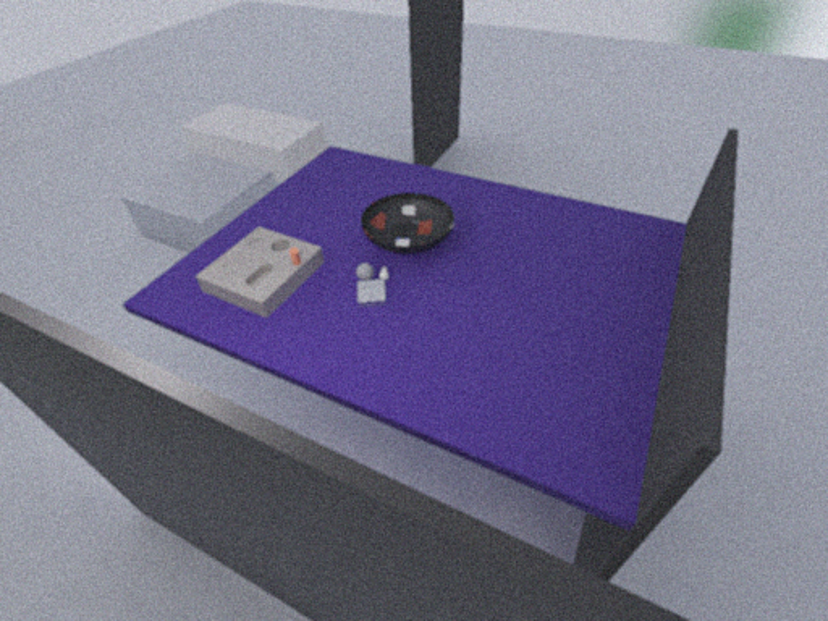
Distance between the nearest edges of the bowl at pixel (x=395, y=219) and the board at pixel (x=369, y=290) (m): 0.079
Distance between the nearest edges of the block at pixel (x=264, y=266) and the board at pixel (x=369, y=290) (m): 0.129
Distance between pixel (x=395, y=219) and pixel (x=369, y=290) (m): 0.288
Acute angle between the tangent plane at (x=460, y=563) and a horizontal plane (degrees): 90
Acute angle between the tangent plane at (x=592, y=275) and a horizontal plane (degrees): 0
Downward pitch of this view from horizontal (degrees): 45
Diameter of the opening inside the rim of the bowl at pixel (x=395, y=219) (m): 0.233
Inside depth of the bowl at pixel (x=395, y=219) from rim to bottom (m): 0.060
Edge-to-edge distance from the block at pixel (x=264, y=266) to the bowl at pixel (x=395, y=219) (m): 0.110
